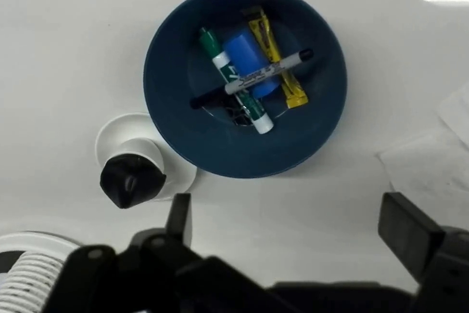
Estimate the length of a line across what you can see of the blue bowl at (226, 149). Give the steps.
Real size ≈ 17.8 cm
Opposite edges: (143, 81), (346, 81)
Apparent size = 346 − 143 = 203 px
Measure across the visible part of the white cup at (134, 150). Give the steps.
Real size ≈ 4.7 cm
Opposite edges: (117, 146), (162, 157)
Apparent size = √((162 − 117)² + (157 − 146)²) = 46 px
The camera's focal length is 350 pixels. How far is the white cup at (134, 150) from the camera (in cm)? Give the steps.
Distance = focal length × real size / apparent size = 350 × 4.7 / 46 = 35.8 cm
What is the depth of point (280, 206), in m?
0.454
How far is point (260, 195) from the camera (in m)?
0.448
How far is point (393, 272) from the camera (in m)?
0.493
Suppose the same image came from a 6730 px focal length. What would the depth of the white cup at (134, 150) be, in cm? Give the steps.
Distance = focal length × real size / apparent size = 6730 × 4.7 / 46 = 687.6 cm
